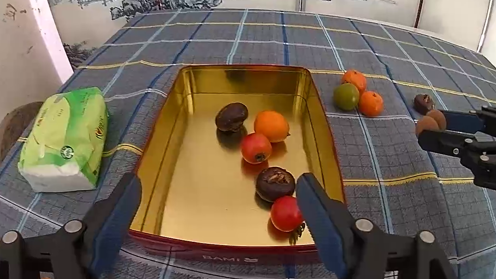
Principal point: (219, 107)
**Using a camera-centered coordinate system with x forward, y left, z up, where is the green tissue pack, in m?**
(0.228, 0.176, -0.045)

